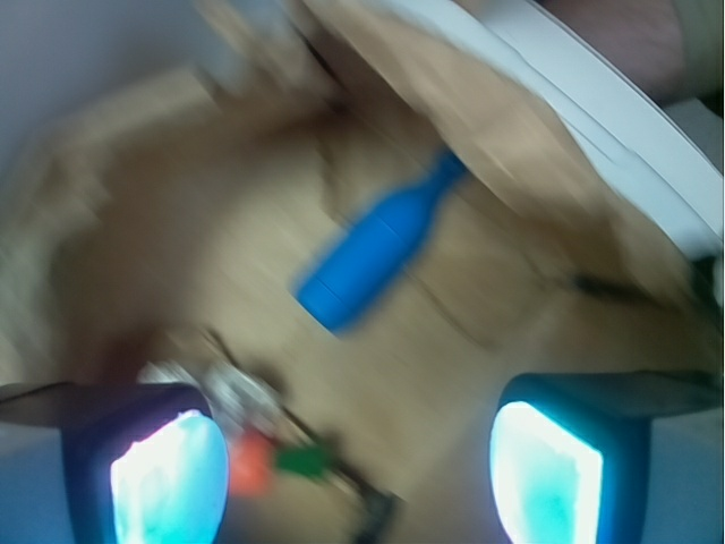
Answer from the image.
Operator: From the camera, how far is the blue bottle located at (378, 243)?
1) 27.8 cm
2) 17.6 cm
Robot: 2
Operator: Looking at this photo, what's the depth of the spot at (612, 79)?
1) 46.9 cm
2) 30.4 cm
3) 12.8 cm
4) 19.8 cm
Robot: 4
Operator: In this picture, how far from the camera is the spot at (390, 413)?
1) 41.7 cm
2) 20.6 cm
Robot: 2
